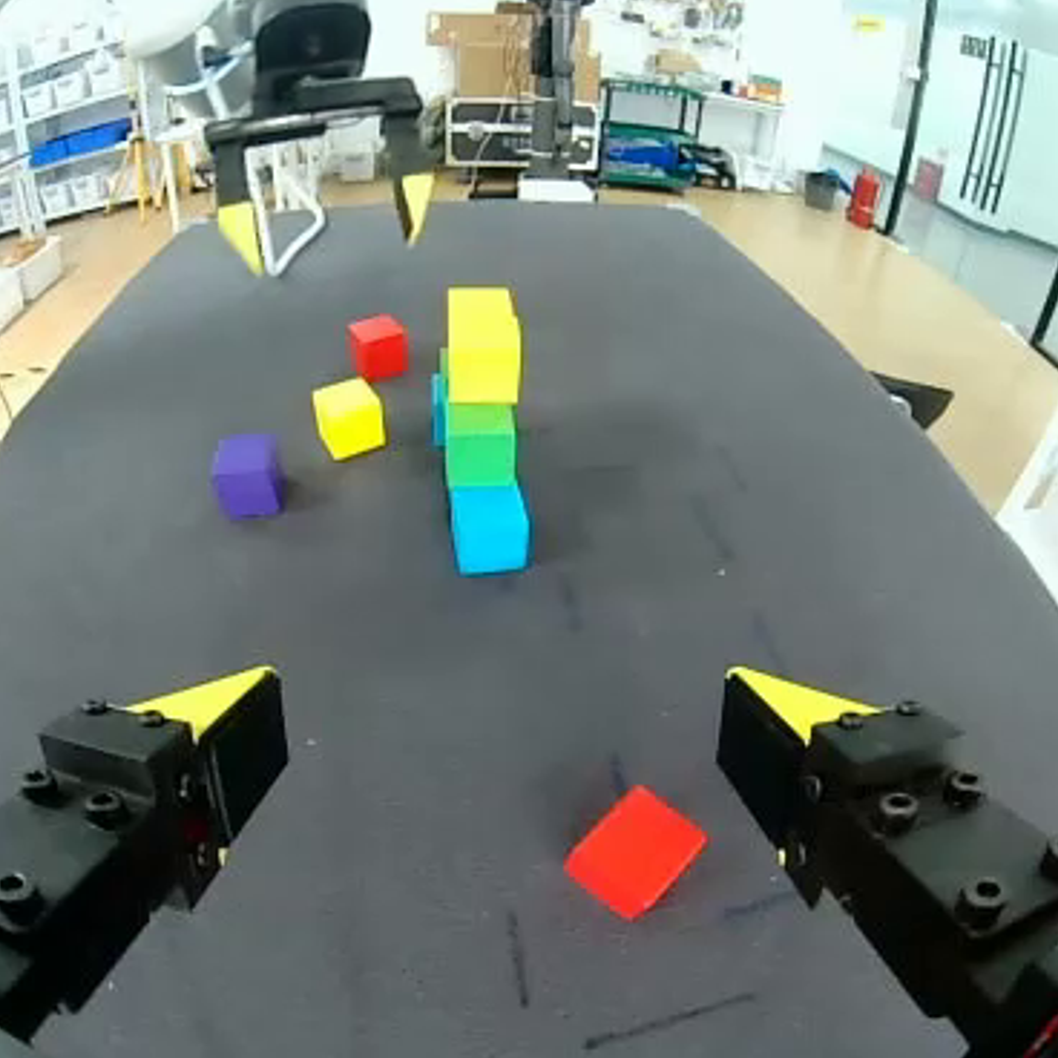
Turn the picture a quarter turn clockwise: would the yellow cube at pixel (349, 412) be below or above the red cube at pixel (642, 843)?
above
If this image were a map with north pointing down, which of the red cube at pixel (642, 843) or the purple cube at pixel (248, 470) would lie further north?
the red cube
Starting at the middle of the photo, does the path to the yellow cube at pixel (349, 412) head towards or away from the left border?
towards
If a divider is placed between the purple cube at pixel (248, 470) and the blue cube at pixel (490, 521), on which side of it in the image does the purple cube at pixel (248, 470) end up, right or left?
left
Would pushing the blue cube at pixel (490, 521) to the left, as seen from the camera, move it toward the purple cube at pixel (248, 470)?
yes
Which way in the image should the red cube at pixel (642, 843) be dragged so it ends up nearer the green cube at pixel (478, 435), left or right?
left
